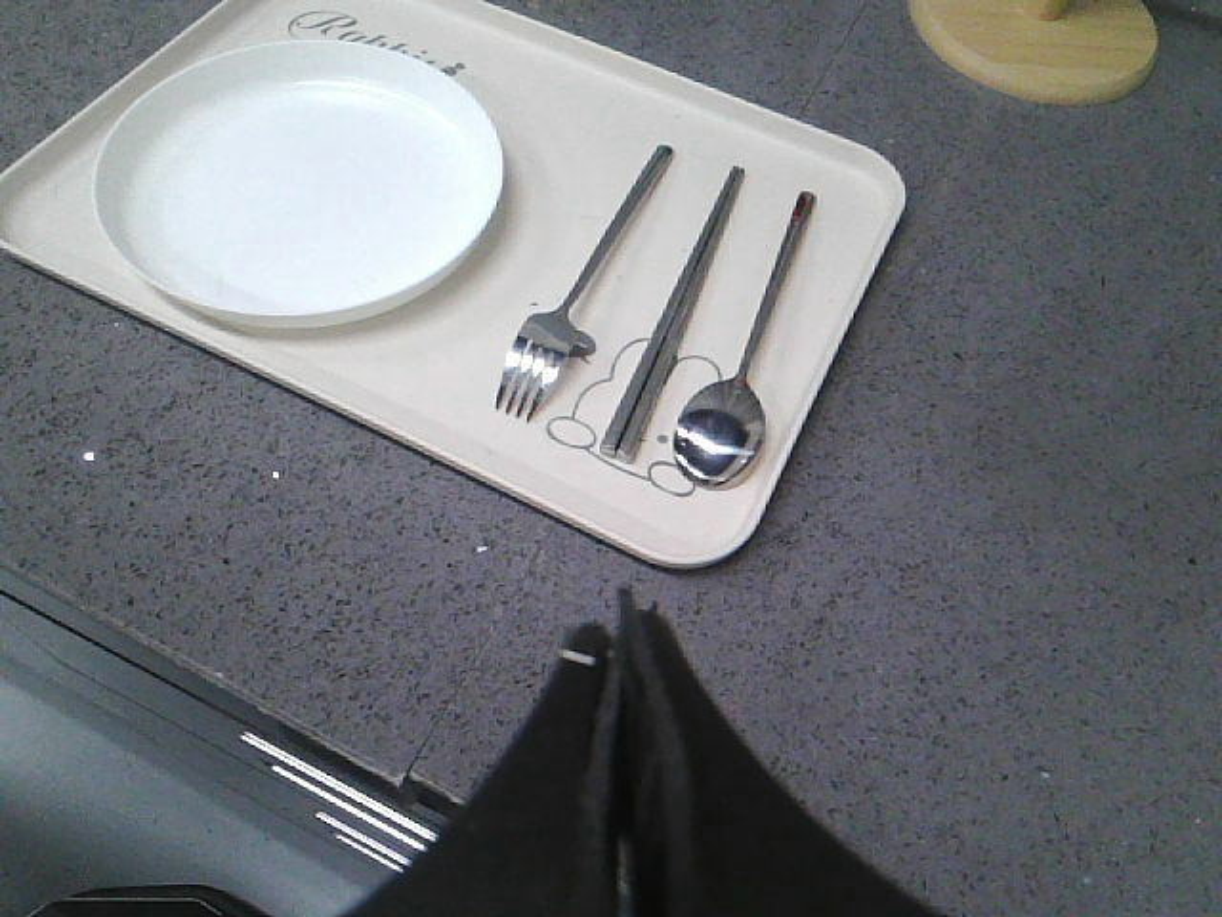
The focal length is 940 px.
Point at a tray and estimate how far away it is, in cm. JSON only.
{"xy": [579, 109], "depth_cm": 50.3}
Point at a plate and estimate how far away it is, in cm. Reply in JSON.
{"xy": [291, 182], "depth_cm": 45.4}
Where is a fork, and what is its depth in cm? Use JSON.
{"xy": [548, 339], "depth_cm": 41.3}
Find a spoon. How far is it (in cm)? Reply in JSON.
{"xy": [718, 430], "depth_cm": 39.2}
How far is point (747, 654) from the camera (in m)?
0.35
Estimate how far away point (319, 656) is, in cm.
33.8
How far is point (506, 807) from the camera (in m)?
0.07
